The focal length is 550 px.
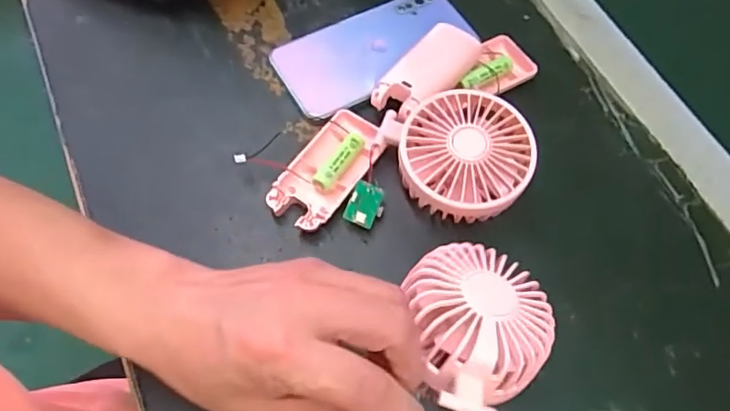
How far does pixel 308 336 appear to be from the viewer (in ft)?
0.741

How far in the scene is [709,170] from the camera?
1.320 feet

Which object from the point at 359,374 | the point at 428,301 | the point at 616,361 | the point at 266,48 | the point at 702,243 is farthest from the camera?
the point at 266,48

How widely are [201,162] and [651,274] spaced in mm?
321

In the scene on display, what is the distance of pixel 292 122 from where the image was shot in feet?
1.342

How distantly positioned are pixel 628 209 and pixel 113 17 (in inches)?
16.84

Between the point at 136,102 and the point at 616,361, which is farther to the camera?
the point at 136,102

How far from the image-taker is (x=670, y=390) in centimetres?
34.1

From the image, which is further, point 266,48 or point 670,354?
point 266,48

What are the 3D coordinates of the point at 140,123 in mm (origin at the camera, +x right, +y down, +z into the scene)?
(-166, -61, 406)

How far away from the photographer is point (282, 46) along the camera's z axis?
0.433 metres

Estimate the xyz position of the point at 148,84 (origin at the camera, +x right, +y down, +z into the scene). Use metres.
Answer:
(-0.165, -0.092, 0.418)

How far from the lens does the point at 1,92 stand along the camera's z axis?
1298 millimetres

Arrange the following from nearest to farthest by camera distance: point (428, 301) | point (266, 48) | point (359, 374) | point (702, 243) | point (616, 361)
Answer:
point (359, 374) < point (428, 301) < point (616, 361) < point (702, 243) < point (266, 48)

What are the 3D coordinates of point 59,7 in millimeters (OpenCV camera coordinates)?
(-256, -166, 459)

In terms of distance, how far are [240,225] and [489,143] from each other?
0.176 metres

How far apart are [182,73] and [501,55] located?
0.824 ft

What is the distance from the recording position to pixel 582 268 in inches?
14.47

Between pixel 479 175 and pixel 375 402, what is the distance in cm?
18.1

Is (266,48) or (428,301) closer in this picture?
(428,301)

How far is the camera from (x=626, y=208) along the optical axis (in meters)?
0.386

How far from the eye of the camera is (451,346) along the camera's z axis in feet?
0.944

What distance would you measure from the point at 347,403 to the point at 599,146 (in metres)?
0.295
